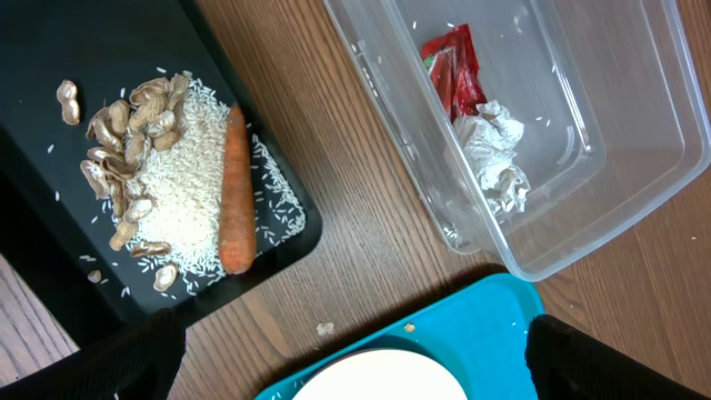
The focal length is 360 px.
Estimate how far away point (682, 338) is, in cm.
42.4
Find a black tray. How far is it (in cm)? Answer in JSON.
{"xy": [97, 43], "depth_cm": 25.4}
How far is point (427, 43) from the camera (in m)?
0.297
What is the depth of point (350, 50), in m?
0.296
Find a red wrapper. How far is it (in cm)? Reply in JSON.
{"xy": [450, 60], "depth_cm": 29.0}
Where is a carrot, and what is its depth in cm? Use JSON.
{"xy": [238, 226], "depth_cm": 26.5}
